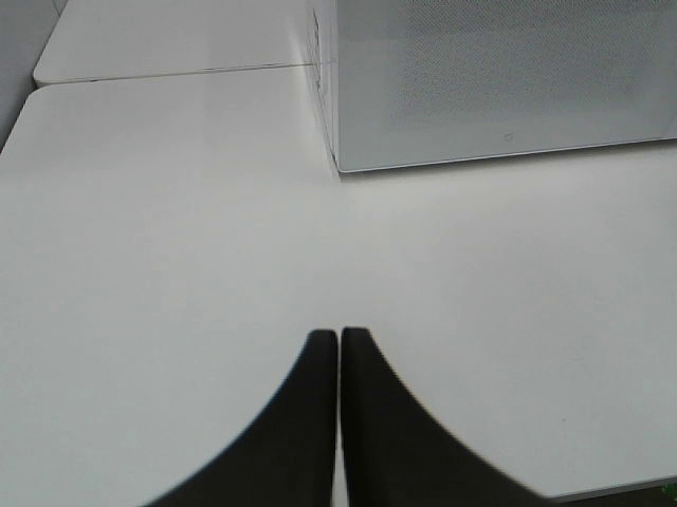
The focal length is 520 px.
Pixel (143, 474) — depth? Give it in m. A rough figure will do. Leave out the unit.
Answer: 0.34
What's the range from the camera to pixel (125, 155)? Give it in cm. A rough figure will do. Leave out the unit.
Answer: 56
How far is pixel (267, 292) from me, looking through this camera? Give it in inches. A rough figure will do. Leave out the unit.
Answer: 17
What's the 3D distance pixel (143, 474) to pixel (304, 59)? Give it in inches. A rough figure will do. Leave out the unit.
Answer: 21
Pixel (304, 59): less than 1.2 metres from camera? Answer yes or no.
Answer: Yes.
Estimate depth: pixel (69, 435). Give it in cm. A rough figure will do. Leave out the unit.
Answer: 36
